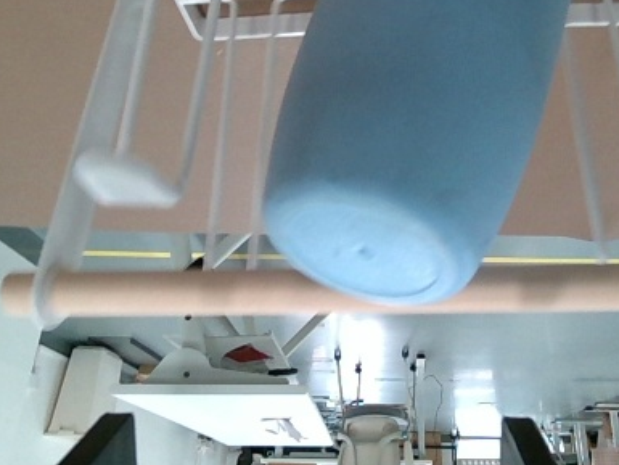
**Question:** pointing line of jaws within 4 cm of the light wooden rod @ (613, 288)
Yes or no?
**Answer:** no

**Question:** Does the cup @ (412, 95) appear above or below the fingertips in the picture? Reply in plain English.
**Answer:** In the picture, the cup @ (412, 95) is above the fingertips.

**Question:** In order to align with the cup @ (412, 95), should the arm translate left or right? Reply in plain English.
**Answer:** The lateral correction needed for the cup @ (412, 95) is to the right.

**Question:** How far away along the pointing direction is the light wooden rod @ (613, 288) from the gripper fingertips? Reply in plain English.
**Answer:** In the gripper's forward direction, the gap from the tips to the light wooden rod @ (613, 288) measures 19 mm.

